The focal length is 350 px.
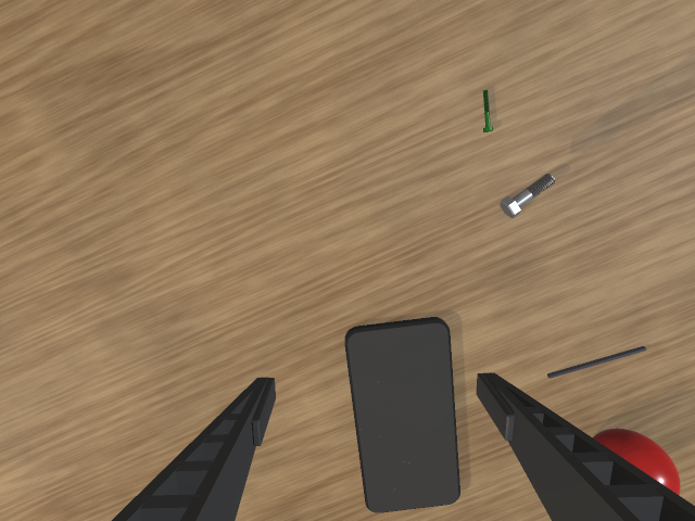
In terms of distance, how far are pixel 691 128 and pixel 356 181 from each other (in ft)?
0.70

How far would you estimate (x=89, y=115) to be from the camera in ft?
0.70

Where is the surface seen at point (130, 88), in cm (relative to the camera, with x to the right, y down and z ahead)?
(-13.0, -10.3, 21.2)

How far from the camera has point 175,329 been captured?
242mm

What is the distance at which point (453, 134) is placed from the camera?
221mm

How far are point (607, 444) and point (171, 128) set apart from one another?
352 mm

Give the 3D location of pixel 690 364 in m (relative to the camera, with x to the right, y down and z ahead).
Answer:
(0.248, 0.075, 0.256)

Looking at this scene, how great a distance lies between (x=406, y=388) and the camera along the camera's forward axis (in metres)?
0.25

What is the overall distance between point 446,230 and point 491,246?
0.03 meters

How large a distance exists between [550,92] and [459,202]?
8.4 centimetres

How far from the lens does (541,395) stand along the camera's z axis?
0.848ft

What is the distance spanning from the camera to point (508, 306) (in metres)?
0.24

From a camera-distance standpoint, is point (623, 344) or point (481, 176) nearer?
point (481, 176)

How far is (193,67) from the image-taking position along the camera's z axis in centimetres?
21.0

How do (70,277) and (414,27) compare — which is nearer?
(414,27)

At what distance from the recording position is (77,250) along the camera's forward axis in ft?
0.75

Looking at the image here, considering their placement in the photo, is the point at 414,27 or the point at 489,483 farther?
the point at 489,483
